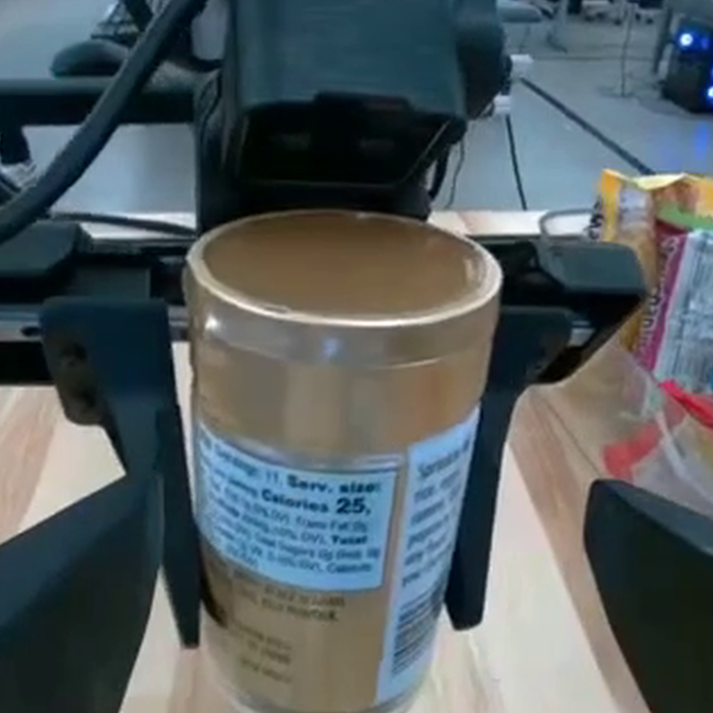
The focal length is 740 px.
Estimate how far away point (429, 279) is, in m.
0.144
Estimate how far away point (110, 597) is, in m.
0.086
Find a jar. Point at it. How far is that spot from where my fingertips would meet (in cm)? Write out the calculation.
Where the fingertips would meet: at (383, 509), depth ≈ 10.9 cm
Jar: at (340, 459), depth ≈ 13.0 cm
Ahead = object depth − fingertip depth = 13.0 − 10.9 = 2.1 cm
Right of the fingertips ≈ -0.5 cm
Down from the fingertips ≈ -0.5 cm
Total distance = √(ahead² + right² + down²) = √(2.1² + (-0.5)² + (-0.5)²) = 2.2 cm
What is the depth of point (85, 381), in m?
0.182
